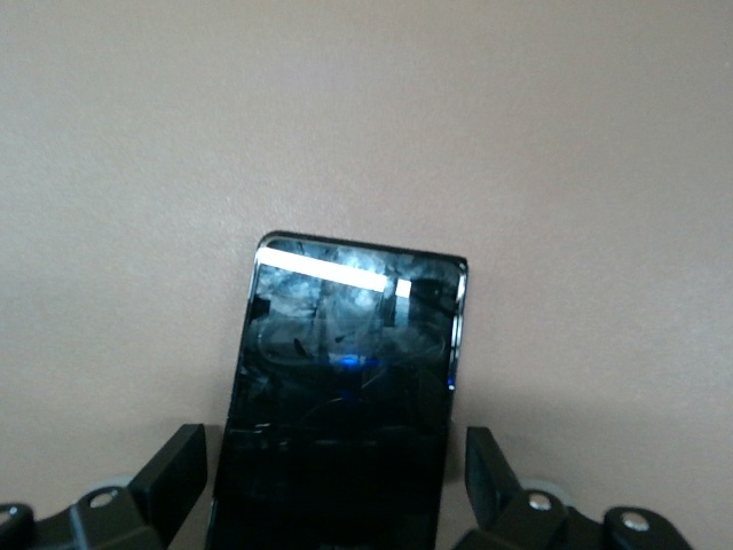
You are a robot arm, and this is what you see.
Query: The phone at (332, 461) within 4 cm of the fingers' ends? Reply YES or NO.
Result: YES
